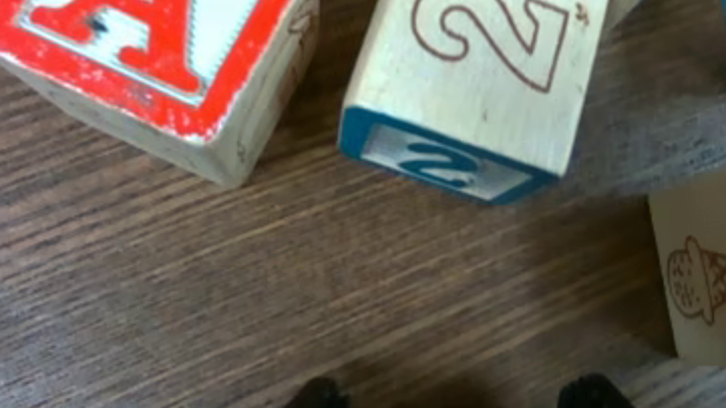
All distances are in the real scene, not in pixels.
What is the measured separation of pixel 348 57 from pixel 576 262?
5.4 cm

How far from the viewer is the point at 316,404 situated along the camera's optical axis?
0.281 ft

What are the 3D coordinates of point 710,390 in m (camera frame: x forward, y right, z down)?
(0.110, 0.062, 0.034)

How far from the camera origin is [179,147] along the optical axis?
0.284 feet

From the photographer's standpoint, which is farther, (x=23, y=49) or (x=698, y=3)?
(x=698, y=3)

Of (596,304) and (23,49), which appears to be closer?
(23,49)

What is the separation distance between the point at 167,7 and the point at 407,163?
0.131ft

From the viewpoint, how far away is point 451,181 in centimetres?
10.4

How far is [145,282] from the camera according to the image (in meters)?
0.108

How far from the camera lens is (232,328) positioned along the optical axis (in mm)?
107

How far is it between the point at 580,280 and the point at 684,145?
3.4 cm

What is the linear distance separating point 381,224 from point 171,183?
3.4cm

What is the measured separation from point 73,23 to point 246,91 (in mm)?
21

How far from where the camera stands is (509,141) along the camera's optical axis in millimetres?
83

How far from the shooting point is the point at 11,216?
4.26 inches

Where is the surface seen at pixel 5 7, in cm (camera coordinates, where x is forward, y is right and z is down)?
(8.1, -4.1, -2.3)

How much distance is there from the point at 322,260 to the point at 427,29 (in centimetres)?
4.3

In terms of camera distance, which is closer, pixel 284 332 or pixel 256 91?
pixel 256 91

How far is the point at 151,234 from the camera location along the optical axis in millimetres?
109

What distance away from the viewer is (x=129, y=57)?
0.081m

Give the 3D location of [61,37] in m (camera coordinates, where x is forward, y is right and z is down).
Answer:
(0.081, -0.035, -0.019)
